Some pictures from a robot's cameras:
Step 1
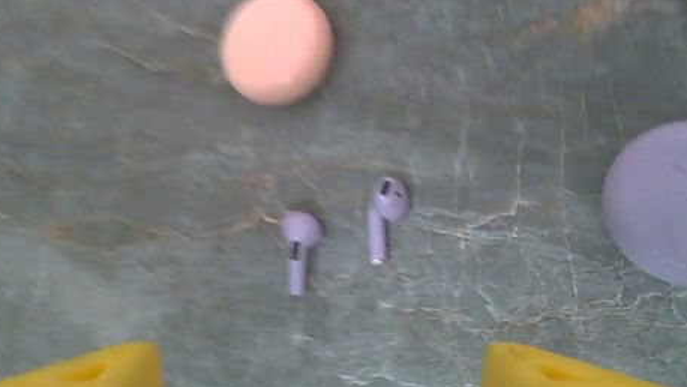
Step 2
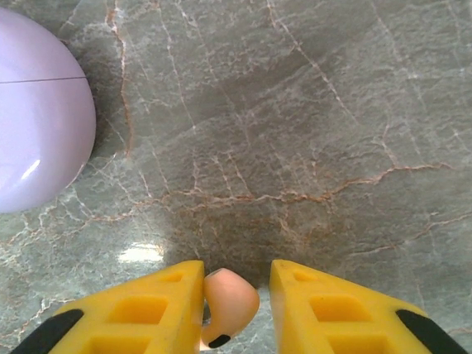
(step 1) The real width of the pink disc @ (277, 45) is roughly 4.9 cm.
